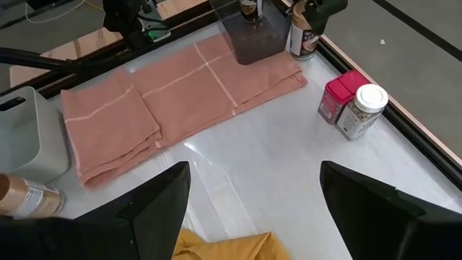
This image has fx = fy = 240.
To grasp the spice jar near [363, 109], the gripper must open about 4.9 cm.
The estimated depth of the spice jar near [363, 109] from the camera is 35.7 cm.
